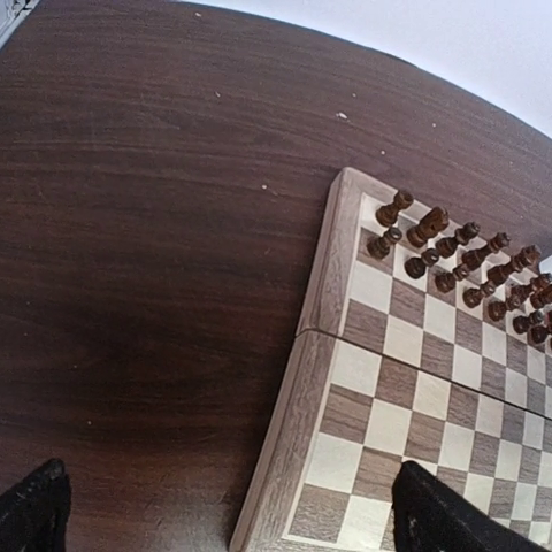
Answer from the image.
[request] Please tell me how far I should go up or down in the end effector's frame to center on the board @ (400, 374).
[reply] Down 5.7 cm.
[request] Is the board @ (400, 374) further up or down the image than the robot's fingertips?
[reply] Up.
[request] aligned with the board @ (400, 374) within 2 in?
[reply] No.
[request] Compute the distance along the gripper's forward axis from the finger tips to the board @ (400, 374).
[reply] 12.2 cm.
